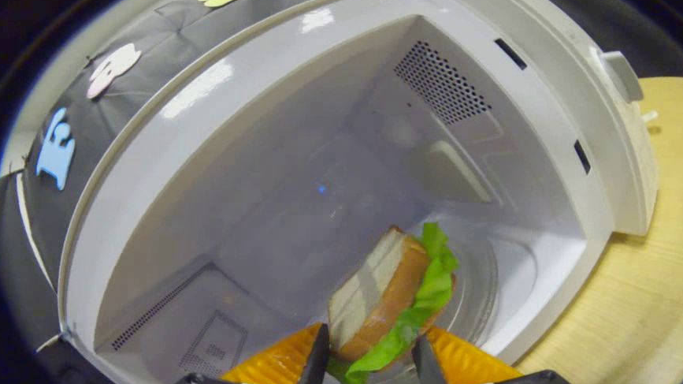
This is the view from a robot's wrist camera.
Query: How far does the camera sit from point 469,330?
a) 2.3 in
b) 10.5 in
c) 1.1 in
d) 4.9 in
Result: d) 4.9 in
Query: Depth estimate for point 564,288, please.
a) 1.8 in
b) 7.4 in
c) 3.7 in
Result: c) 3.7 in
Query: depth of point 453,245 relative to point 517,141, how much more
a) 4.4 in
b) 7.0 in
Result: a) 4.4 in
